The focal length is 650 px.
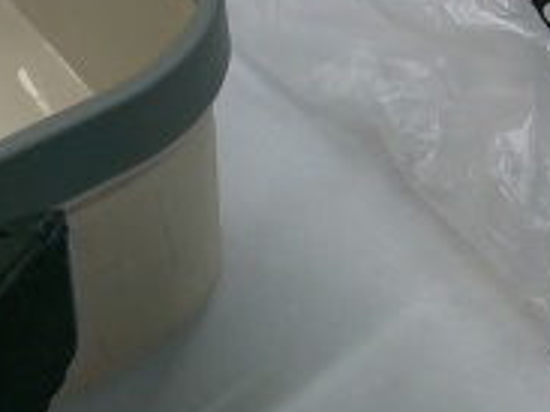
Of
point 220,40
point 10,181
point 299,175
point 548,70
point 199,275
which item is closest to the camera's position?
point 10,181

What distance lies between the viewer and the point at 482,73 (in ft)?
0.77

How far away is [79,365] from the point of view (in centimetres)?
15.8

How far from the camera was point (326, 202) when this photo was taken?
20.3 centimetres

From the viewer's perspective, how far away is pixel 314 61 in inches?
9.58

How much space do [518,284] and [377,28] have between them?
11.8cm

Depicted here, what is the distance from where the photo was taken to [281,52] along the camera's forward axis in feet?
0.81

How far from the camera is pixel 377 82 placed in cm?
23.5

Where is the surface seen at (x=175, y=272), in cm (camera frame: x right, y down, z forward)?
(-2.5, 1.6, 16.2)

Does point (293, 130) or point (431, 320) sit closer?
point (431, 320)

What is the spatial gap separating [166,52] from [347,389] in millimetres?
97

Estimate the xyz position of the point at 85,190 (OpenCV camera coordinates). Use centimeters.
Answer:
(-3.3, -0.3, 11.2)

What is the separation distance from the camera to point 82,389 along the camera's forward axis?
0.17 m

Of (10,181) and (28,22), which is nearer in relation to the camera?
(10,181)

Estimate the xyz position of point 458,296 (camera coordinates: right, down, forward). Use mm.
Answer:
(50, 25, 181)

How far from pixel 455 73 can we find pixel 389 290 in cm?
9.5

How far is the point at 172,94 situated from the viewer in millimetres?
113

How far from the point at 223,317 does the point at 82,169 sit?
0.08 m

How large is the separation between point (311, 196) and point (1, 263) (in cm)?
13.4

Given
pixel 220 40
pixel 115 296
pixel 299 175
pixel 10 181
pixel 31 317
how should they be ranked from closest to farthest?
pixel 31 317
pixel 10 181
pixel 220 40
pixel 115 296
pixel 299 175

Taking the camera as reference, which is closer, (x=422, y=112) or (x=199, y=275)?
(x=199, y=275)

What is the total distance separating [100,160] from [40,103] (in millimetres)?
136

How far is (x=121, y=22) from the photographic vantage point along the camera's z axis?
178 millimetres
